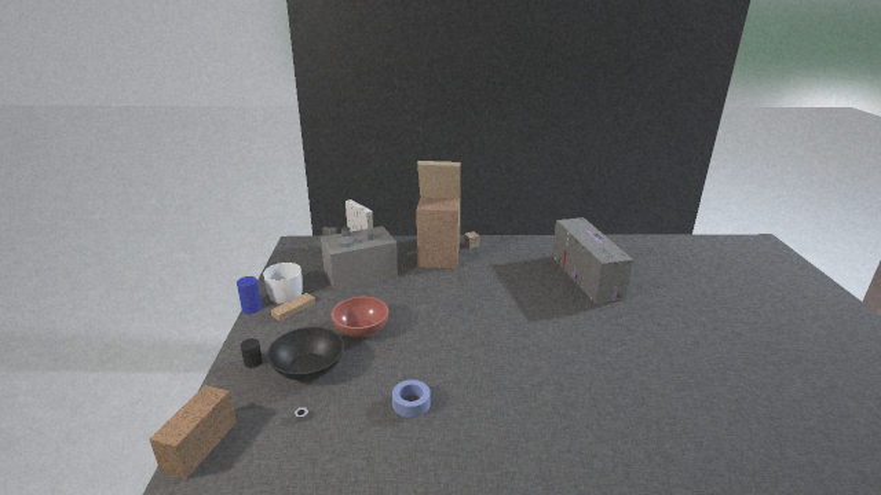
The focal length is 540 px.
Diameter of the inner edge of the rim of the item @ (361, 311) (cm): 8.3cm
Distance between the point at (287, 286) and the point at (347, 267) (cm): 11.1cm
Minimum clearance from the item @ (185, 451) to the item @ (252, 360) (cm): 9.5cm
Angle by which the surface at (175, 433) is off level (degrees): 1°
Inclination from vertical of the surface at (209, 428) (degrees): 0°
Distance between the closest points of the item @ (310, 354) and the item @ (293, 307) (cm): 8.5cm
